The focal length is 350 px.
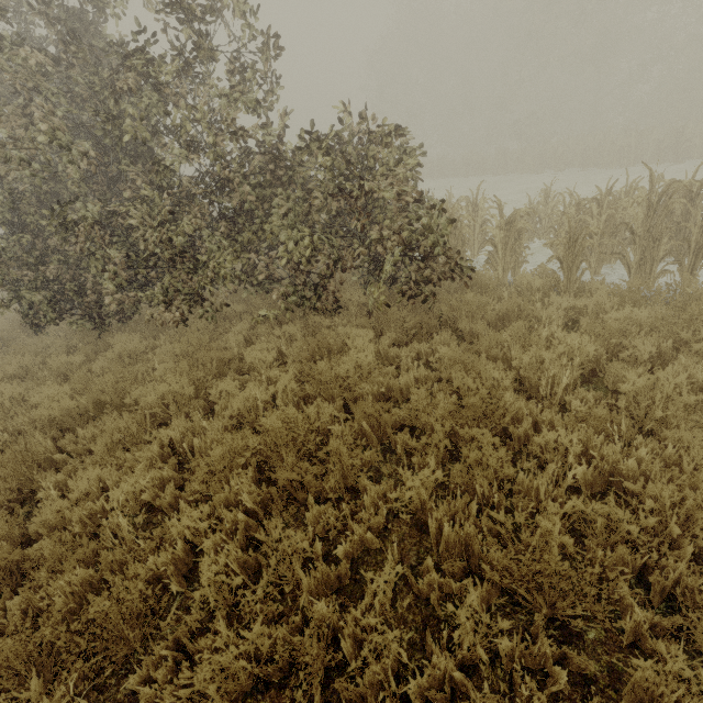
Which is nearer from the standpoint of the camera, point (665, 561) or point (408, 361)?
point (665, 561)

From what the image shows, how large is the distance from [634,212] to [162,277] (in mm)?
8378

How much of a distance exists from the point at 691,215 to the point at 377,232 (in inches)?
243

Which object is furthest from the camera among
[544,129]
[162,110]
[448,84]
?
[448,84]

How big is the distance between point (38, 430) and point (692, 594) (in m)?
7.55

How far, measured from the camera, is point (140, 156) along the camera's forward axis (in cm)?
671

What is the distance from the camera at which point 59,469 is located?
4730mm

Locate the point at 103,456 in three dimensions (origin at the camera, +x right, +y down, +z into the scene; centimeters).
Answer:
(-307, 130, 436)

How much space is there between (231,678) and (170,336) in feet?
21.6

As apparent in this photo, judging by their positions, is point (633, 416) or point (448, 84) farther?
point (448, 84)

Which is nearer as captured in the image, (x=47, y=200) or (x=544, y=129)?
(x=47, y=200)

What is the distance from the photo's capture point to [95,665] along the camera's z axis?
7.88 feet

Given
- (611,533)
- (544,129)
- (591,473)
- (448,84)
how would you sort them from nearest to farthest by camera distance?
(611,533) < (591,473) < (544,129) < (448,84)

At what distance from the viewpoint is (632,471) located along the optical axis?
2.94 m

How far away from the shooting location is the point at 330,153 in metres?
5.80

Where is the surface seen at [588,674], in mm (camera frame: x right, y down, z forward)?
(1434, 1959, 2129)

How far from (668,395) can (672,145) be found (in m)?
23.2

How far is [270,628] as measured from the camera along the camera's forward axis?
241 cm

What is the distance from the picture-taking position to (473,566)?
107 inches

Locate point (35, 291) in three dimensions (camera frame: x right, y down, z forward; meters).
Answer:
(-6.74, -1.28, 7.50)

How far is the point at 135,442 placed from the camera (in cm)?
476

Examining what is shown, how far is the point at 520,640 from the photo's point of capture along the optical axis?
7.01 ft

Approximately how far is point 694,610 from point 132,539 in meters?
4.31
